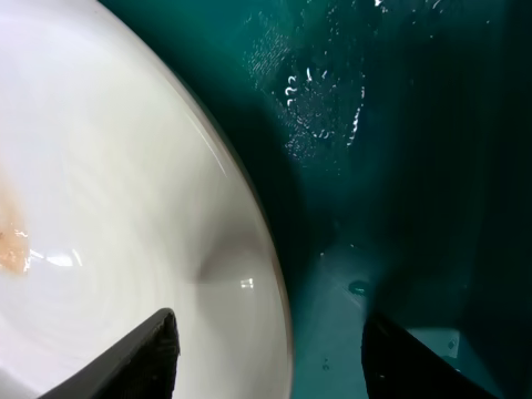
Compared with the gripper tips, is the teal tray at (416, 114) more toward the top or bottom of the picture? top
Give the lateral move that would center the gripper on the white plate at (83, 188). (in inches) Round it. 2 inches left
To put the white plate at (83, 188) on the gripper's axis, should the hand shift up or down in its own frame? up
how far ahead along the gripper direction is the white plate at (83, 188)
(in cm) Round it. 3 centimeters
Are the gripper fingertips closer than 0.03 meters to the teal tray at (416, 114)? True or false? false
